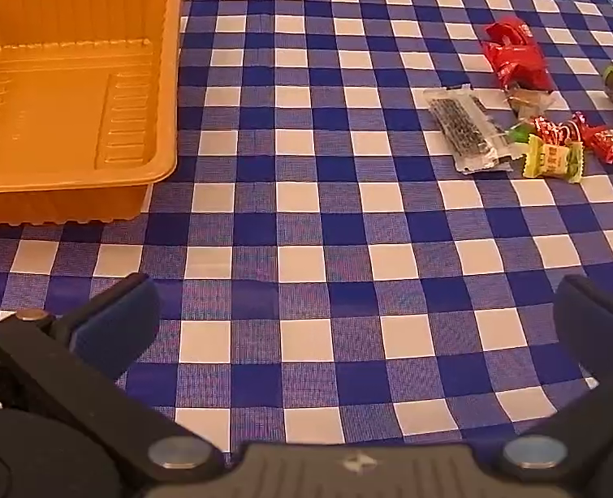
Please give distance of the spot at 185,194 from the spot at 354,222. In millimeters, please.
115 mm.
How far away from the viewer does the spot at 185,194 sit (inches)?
15.9 in.
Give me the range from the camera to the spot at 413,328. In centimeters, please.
34.5 cm.
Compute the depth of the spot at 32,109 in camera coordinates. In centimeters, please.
44.5 cm.
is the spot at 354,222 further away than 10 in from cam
Yep.
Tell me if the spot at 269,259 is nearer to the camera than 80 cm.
Yep.
